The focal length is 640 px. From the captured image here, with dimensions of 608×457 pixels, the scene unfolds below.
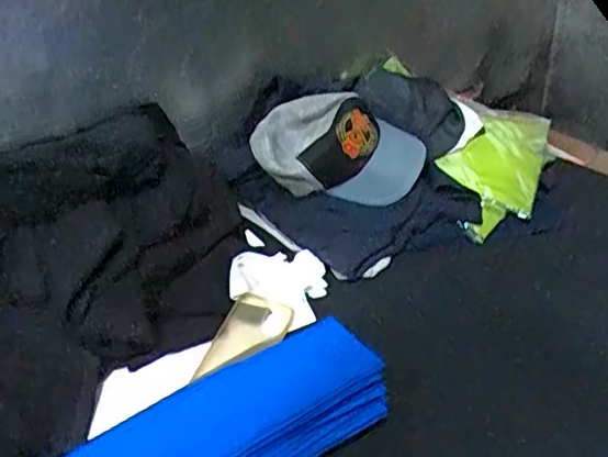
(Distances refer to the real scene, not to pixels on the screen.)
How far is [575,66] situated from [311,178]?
74.7cm

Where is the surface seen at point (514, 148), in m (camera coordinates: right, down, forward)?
(0.329, -0.125, 1.005)

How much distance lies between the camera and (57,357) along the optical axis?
0.832 metres

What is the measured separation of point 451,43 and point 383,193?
45.5cm

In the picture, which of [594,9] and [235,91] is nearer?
[235,91]

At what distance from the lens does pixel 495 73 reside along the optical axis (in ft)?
4.224

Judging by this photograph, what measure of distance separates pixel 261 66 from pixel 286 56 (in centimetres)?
6.5

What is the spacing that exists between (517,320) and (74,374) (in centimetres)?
60.8

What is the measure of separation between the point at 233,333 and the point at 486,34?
80.8cm

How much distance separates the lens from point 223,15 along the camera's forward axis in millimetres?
731

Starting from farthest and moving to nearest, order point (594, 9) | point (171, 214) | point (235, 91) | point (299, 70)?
point (594, 9) > point (299, 70) > point (235, 91) > point (171, 214)

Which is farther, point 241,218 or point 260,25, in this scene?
point 241,218

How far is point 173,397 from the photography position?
26.79 inches

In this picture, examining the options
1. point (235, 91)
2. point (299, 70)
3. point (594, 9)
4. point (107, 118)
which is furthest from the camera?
point (594, 9)

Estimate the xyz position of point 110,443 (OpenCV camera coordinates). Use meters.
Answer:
(-0.194, 0.215, 0.642)

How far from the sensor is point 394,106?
1009mm

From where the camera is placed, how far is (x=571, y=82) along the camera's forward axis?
1340mm

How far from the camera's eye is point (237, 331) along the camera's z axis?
0.811 m

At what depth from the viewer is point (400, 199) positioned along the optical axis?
0.919 m

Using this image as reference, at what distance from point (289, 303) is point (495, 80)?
0.733 m

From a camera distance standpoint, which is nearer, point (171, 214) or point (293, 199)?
point (171, 214)

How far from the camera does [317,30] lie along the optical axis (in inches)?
38.99

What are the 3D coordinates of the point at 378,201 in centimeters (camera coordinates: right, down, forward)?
(10.6, -3.9, 91.8)
